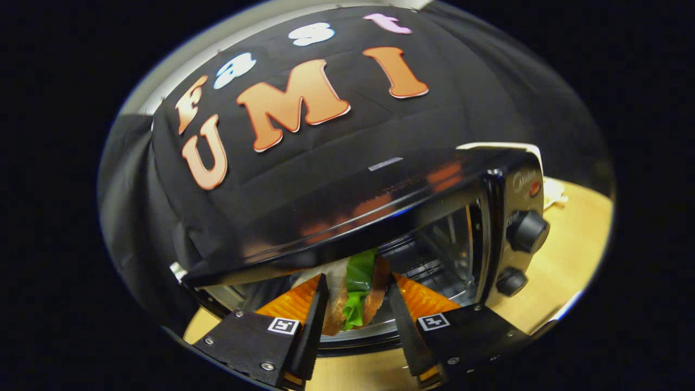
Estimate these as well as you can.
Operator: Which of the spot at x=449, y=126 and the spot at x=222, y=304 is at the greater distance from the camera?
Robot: the spot at x=449, y=126
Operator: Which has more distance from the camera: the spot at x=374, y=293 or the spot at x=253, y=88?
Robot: the spot at x=253, y=88
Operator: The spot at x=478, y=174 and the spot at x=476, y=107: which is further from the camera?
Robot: the spot at x=476, y=107
